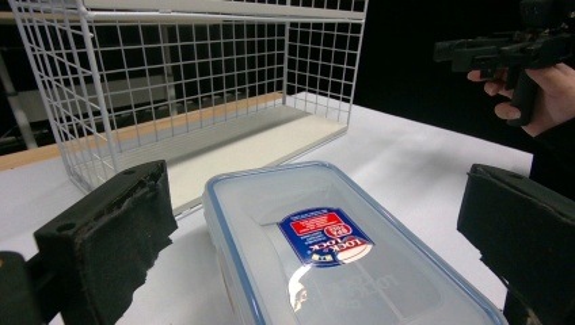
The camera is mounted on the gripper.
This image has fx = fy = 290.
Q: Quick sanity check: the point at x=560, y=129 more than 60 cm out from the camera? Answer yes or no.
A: no
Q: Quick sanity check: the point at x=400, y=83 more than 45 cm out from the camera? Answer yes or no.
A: yes
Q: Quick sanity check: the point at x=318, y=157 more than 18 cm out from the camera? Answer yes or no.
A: yes
